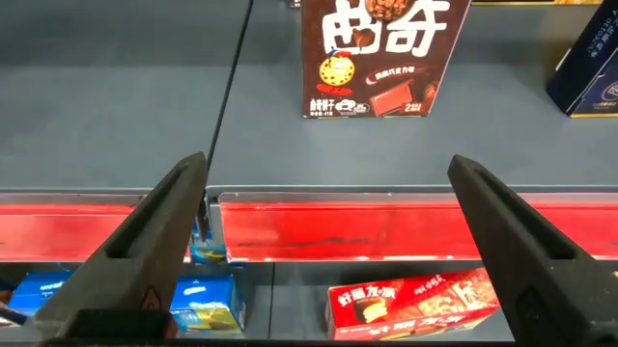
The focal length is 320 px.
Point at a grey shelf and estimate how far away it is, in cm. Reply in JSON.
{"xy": [115, 96], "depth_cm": 24.7}
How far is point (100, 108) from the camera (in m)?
0.24
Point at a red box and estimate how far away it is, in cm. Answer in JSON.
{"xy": [415, 304], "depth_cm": 44.4}
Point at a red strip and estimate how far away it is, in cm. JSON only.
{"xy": [337, 231], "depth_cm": 19.1}
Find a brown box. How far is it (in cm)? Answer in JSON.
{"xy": [380, 53], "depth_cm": 18.9}
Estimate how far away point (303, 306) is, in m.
0.56
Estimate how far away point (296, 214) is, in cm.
18.6
